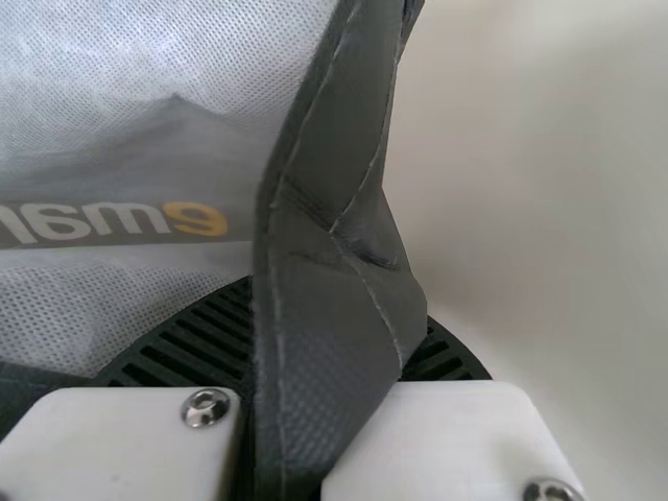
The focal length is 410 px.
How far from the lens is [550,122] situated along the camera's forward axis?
268 millimetres

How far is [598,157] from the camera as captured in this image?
0.253m

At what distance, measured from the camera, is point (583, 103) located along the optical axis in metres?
0.257

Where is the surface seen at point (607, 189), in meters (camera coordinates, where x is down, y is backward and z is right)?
(-0.037, -0.250, 0.168)

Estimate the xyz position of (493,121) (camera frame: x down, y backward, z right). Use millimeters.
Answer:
(-91, -288, 112)

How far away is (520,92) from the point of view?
0.912 feet

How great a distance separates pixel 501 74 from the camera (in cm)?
28.4

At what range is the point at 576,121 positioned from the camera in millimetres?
259

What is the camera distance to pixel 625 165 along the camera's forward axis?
0.803 feet

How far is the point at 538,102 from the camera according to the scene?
0.892ft

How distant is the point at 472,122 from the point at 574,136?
67 mm

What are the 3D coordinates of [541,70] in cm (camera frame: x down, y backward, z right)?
(-12.0, -27.1, 13.8)

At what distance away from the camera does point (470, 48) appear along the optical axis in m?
0.294
